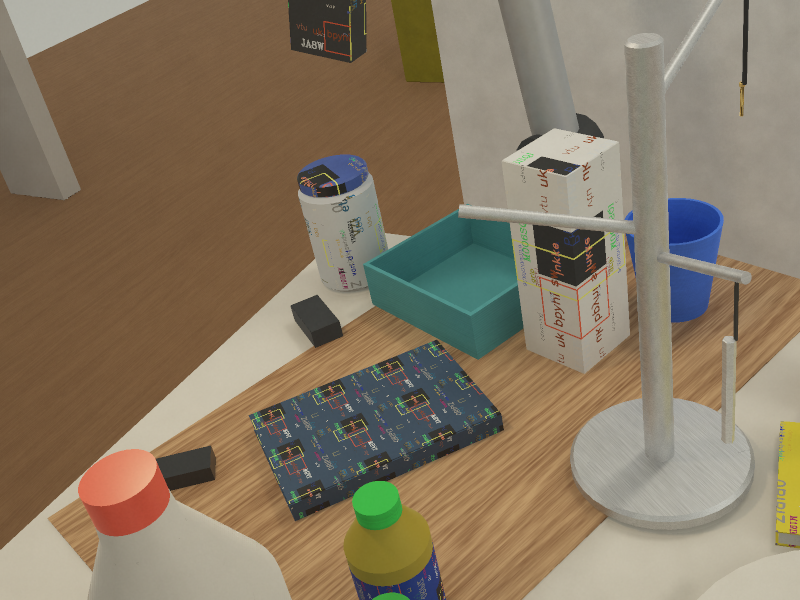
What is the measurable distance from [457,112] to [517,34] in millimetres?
452

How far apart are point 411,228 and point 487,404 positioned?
2.049 m

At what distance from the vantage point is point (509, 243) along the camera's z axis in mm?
1007

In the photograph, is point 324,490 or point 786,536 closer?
point 786,536

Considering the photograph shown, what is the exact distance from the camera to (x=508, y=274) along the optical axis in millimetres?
991

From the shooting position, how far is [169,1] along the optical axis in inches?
240.03

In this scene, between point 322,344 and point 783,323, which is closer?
point 783,323

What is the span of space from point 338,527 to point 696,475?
0.918ft

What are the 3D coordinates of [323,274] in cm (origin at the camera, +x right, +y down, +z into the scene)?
(-8.6, -2.9, 102.8)

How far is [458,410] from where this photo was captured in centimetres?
79.2

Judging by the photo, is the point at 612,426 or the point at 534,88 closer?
the point at 612,426

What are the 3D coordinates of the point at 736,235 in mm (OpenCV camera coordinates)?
(458, -88, 1242)

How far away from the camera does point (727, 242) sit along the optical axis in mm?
1255

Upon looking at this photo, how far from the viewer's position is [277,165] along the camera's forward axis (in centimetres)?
342.3

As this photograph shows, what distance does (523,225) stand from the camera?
31.13 inches

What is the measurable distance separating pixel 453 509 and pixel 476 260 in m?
0.373

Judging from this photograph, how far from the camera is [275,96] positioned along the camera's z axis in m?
4.086
